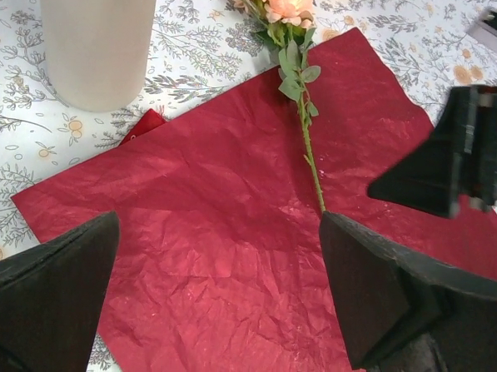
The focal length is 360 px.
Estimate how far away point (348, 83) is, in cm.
51.4
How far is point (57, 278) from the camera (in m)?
0.095
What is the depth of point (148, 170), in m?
0.370
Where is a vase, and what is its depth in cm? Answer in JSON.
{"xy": [98, 39], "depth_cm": 27.2}
